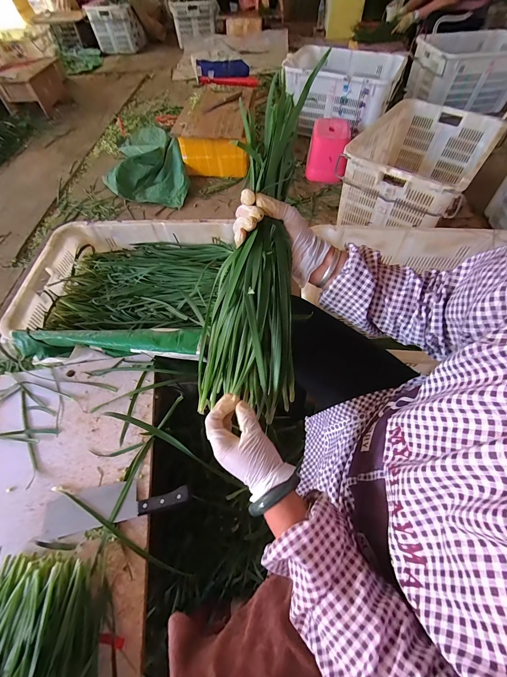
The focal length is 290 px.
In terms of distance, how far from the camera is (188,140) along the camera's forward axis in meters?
1.775

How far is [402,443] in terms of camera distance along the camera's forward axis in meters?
0.314

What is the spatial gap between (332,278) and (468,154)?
6.940ft

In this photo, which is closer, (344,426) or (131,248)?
(344,426)

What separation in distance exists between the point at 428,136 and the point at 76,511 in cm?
246.6

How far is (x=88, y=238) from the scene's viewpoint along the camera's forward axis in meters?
1.044

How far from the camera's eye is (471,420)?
254mm

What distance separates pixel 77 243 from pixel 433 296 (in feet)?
3.706

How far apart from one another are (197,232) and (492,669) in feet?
3.564

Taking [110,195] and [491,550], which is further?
[110,195]

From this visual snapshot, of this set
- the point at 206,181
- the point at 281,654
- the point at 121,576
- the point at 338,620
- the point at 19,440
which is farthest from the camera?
the point at 206,181

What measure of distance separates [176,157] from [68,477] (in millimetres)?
2009

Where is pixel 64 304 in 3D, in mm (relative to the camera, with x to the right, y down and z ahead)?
(-570, -102, 871)

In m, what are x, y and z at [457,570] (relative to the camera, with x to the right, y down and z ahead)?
(0.159, 0.180, 0.225)

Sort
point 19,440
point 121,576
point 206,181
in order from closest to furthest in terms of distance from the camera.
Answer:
point 121,576 < point 19,440 < point 206,181

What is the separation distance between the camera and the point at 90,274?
0.979 meters

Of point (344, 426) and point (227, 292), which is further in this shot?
point (344, 426)

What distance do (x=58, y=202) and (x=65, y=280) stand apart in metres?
1.269

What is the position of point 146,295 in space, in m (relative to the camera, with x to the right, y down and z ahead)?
(-0.328, -0.133, 0.885)

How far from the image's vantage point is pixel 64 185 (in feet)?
6.463

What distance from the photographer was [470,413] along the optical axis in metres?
0.253

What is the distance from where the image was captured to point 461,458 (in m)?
0.224

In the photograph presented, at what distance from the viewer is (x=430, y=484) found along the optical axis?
0.816 feet
